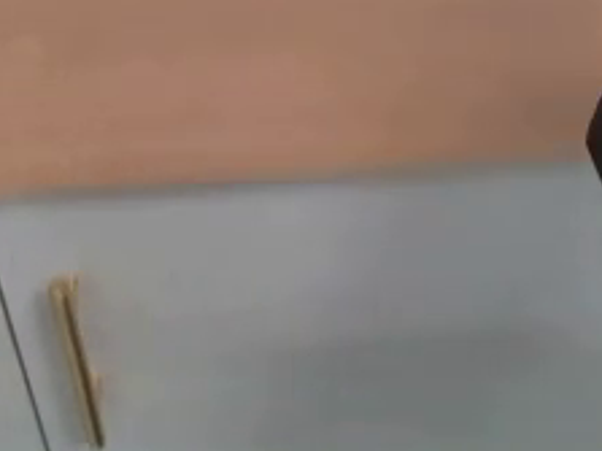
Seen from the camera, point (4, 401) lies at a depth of 19.4 inches.
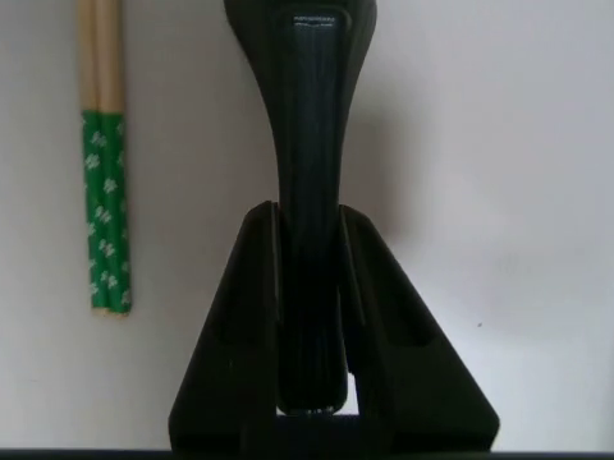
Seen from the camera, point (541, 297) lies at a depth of 6.8 inches.
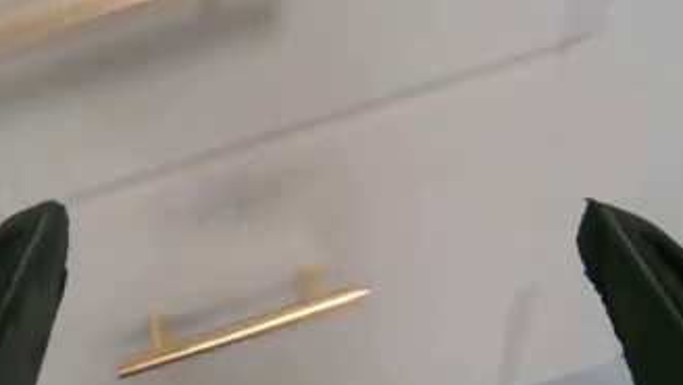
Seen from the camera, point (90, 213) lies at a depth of 10.2 inches.
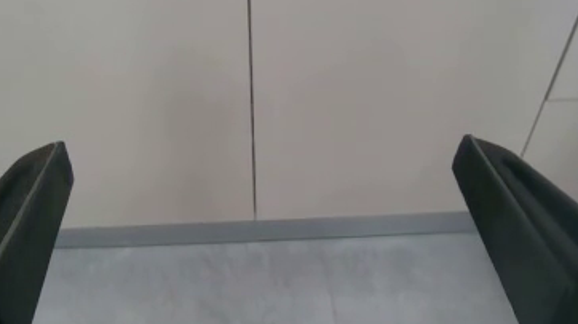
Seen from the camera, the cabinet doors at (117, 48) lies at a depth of 23.7 inches.
